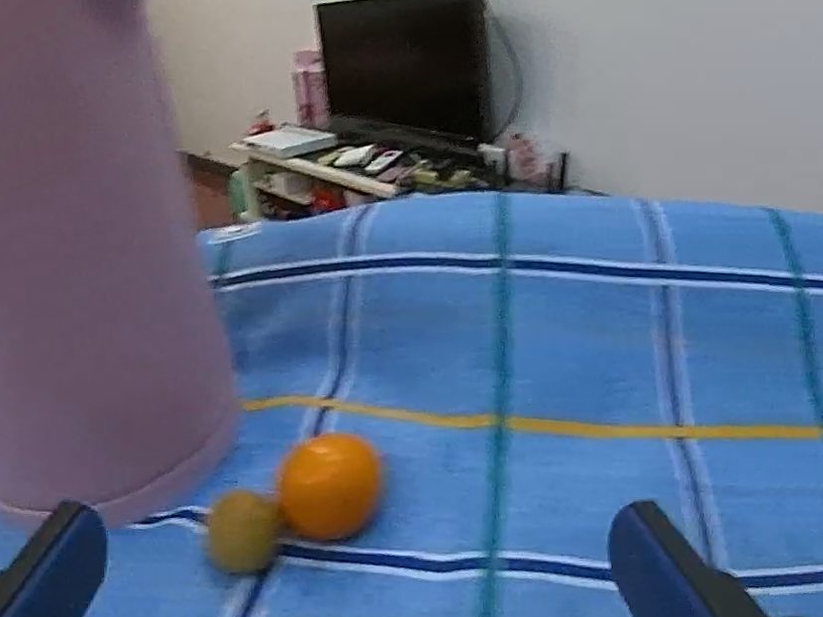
How far should the jaws open to grab the small green-yellow fruit, in millimetres? Return JSON.
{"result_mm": 25}

Who's farther from the camera here, the blue plaid cloth or the purple kettle? Return JSON.
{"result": "blue plaid cloth"}

I'd like to know the distance between the blue plaid cloth at (x=572, y=352) and the purple kettle at (x=28, y=213). (in millimetres) Return JSON.
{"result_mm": 223}

